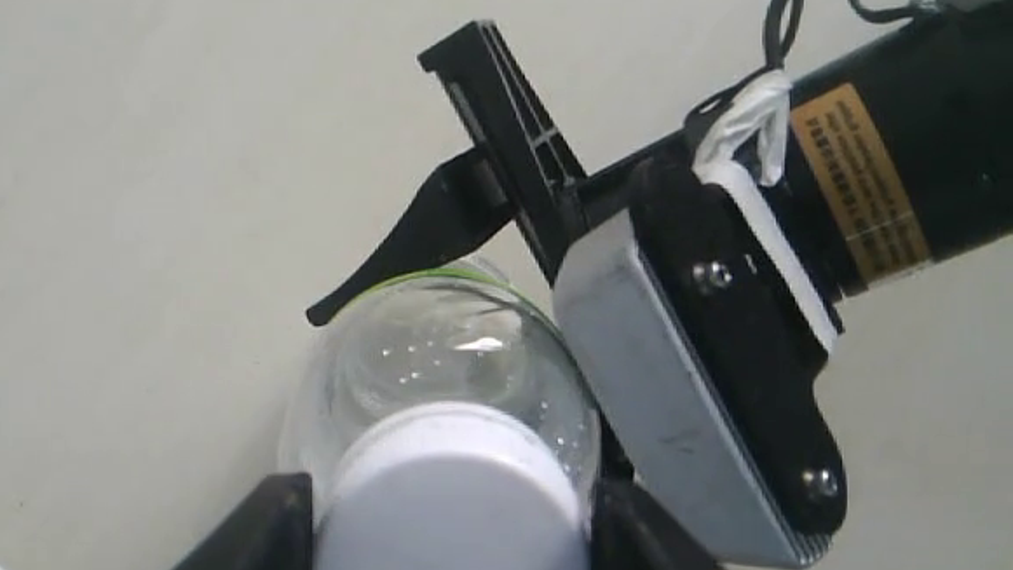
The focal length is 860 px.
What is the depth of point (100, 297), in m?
0.349
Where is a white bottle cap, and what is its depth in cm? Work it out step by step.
Location: (438, 504)
Opposite edges: (316, 556), (586, 556)
Size in pixels = 586 - 316 = 270 px
Real size ≈ 3.5 cm
Depth = focal length · real size / size in pixels = 860 · 3.5 / 270 = 11.1 cm
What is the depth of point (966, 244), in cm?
20.3
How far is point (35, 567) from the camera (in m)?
0.334
